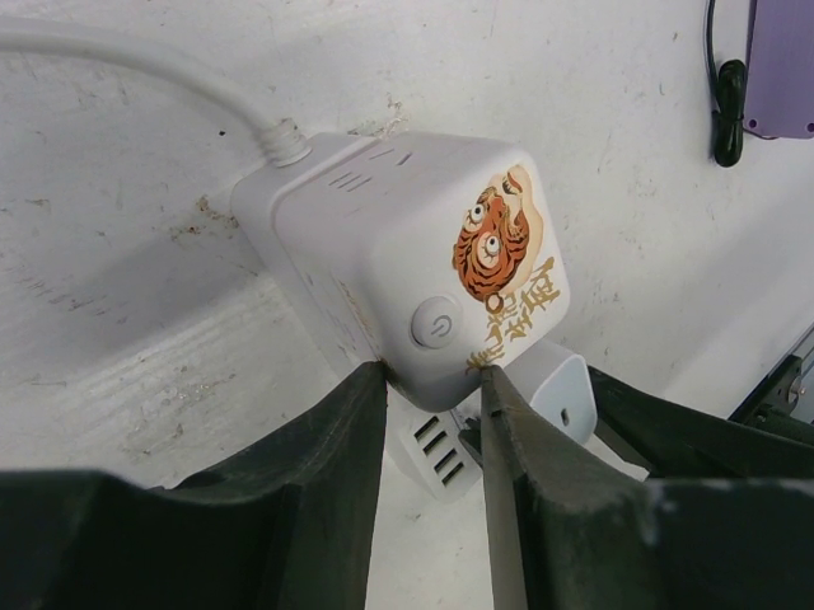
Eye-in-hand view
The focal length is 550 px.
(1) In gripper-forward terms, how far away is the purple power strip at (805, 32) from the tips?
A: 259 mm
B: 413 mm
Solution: A
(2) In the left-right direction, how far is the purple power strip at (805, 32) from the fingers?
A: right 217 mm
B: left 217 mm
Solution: A
